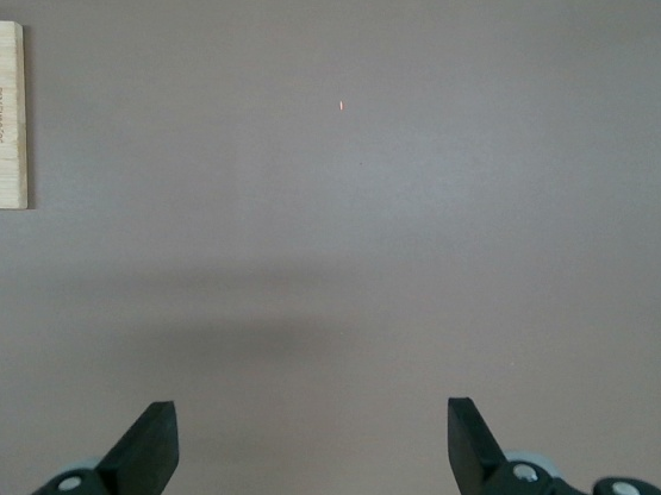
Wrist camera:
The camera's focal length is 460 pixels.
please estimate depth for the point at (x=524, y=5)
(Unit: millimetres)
580 mm
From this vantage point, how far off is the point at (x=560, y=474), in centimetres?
63.2 cm
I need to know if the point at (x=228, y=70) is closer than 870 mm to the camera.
Yep
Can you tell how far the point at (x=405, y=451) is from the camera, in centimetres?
63.6 cm
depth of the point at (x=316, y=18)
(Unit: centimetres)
59.0 cm
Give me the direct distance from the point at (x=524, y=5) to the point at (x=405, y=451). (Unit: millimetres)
617 mm
